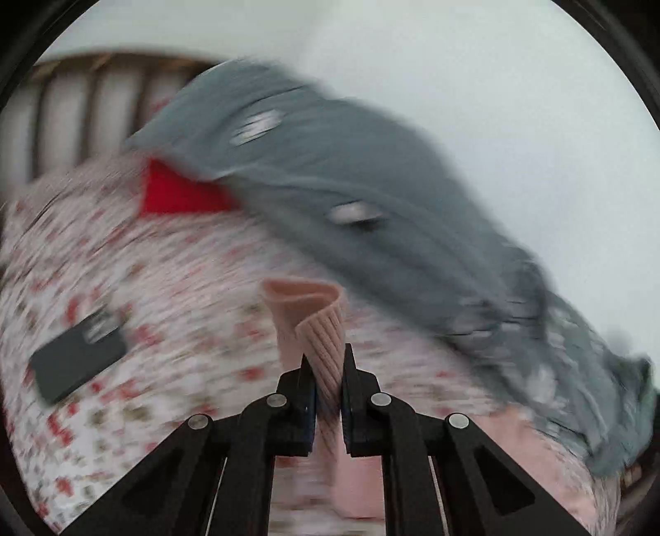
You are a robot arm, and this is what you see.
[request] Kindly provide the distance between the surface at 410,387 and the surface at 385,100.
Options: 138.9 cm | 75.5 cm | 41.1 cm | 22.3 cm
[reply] 75.5 cm
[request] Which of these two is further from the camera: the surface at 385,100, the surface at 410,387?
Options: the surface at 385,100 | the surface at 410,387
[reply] the surface at 385,100
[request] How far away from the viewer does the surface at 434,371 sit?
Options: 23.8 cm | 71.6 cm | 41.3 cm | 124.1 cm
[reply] 41.3 cm
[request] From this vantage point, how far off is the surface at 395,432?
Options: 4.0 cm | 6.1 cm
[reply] 6.1 cm
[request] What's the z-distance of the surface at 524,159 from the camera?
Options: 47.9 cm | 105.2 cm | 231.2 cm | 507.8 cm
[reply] 47.9 cm
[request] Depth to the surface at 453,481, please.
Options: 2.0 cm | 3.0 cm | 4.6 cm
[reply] 4.6 cm
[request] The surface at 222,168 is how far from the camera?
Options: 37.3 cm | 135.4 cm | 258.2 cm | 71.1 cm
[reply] 37.3 cm
